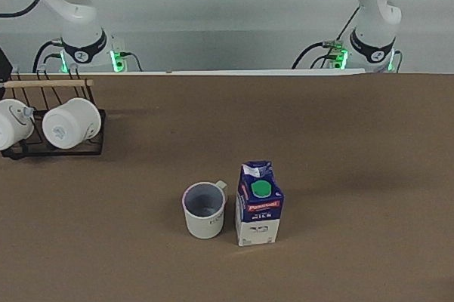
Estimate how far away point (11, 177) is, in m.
1.04
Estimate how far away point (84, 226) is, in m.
0.97
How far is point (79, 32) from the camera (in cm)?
121.8
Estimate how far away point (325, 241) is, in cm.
96.5
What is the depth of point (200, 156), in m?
1.09
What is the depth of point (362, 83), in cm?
123.5
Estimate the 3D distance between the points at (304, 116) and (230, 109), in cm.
18.8
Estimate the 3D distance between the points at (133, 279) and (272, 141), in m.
0.45
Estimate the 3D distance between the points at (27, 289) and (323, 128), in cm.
74.7
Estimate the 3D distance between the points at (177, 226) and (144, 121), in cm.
31.2
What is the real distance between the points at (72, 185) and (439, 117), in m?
0.90
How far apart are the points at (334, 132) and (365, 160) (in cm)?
10.4
